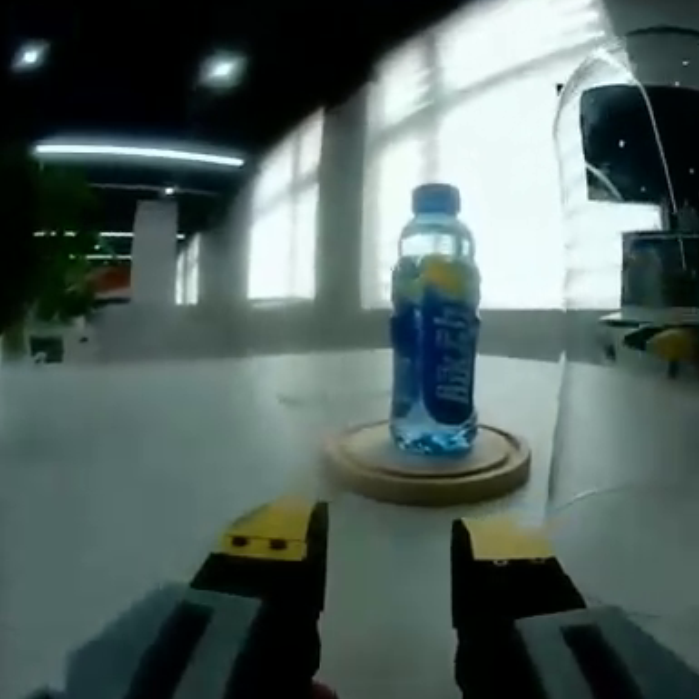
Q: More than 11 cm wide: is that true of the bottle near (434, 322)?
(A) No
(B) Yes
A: A
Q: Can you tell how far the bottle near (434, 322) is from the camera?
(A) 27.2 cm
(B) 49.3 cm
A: A
